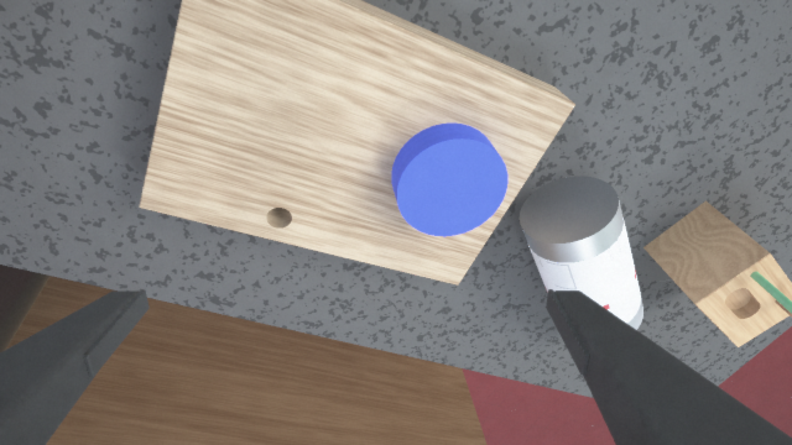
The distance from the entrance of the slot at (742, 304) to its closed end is 0.8 cm.
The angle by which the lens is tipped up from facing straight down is 36 degrees.
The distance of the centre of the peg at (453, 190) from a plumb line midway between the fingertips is 6.8 cm.
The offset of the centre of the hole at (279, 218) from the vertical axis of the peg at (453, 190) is 8.4 cm.
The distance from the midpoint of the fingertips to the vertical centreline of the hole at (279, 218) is 6.3 cm.
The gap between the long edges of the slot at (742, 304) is 1.5 cm.
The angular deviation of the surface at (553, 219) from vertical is 0 degrees.
